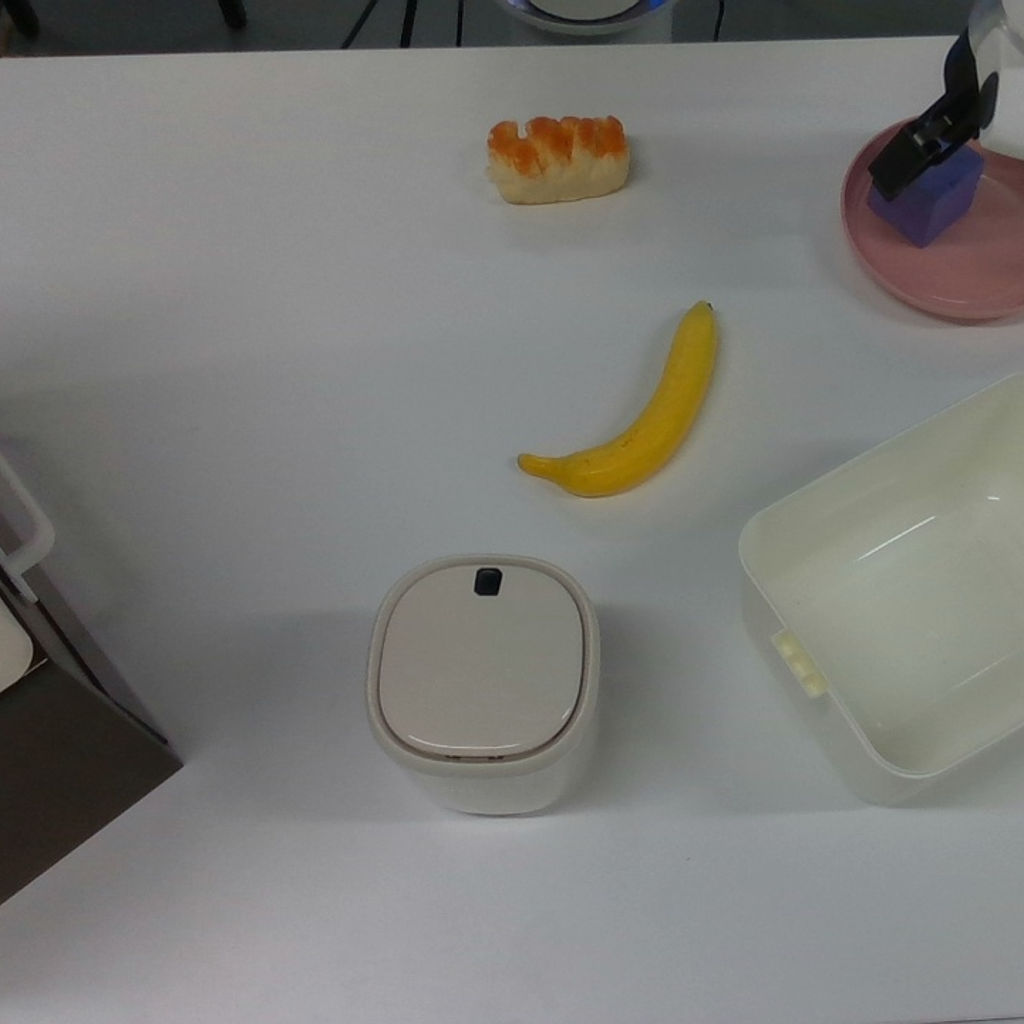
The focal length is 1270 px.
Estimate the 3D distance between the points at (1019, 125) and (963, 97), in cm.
8.2
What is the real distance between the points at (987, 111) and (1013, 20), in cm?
5.3
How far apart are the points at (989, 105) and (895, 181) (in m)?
0.126
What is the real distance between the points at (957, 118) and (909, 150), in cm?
3.7
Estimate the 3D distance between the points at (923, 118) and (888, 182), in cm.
5.0
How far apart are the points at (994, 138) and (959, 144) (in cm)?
12.2
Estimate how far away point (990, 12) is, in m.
0.773
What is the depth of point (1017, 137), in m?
0.771
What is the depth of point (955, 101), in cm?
84.8
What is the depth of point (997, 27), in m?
0.768
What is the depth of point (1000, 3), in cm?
75.9
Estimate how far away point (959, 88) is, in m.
0.839
